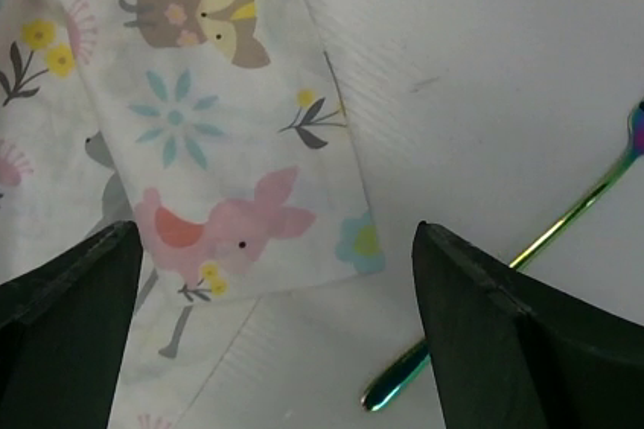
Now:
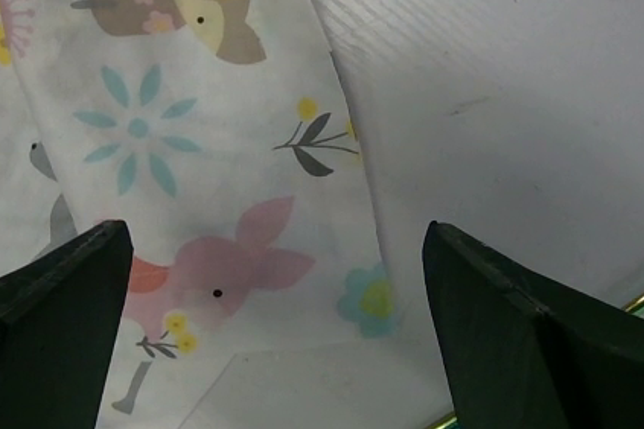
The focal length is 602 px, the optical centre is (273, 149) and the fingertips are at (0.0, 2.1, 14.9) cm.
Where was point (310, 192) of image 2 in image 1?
[310, 161]
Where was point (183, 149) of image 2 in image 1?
[210, 133]
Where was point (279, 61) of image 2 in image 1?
[281, 64]
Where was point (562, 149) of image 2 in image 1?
[495, 112]
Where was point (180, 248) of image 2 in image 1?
[212, 209]
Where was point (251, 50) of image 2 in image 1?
[259, 57]
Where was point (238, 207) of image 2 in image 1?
[254, 176]
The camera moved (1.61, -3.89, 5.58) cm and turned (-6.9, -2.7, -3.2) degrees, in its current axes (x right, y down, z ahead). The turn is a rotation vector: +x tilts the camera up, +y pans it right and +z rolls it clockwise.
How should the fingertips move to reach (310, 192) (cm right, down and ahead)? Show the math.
In image 1: (310, 161)
Lens distortion: small
With the camera's turn undone = (310, 161) rotated by (6.9, 2.7, 3.2) degrees = (340, 91)
Disparity in y = 91 − 192 = -101 px
Pixels from centre = 91 − 149 = -58 px
Depth = (focal length × move down − pixels from centre × move ahead) / disparity = (602 × (-3.89) − (-58) × 5.58) / (-101) = (-2341.78 − (-323.64)) / (-101) = -2018.14 / (-101) = 20.0 cm
Right of the camera = (x − centre x) × depth / focal length = (310 − 273) × 20.0 / 602 = 1.2 cm
Down from the camera = (y − centre y) × depth / focal length = (192 − 149) × 20.0 / 602 = 1.4 cm
From the fingertips = (right, down, depth) − fingertips = (1.2, 1.4, 20.0) − (0.0, 2.1, 14.9) = (1.2, -0.7, 5.1) cm
Would the fingertips close on that exact spot? no
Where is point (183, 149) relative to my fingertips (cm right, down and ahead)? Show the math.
In image 1: (210, 133)
Lens distortion: small
With the camera's turn undone = (210, 133) rotated by (6.9, 2.7, 3.2) degrees = (241, 57)
Disparity in y = 57 − 149 = -92 px
Pixels from centre = 57 − 149 = -92 px
Depth = (focal length × move down − pixels from centre × move ahead) / disparity = (602 × (-3.89) − (-92) × 5.58) / (-92) = (-2341.78 − (-513.36)) / (-92) = -1828.42 / (-92) = 19.9 cm
Right of the camera = (x − centre x) × depth / focal length = (183 − 273) × 19.9 / 602 = -3.0 cm
Down from the camera = (y − centre y) × depth / focal length = (149 − 149) × 19.9 / 602 = 0.0 cm
From the fingertips = (right, down, depth) − fingertips = (-3.0, 0.0, 19.9) − (0.0, 2.1, 14.9) = (-3.0, -2.1, 5.0) cm
Would the fingertips close on that exact spot? no
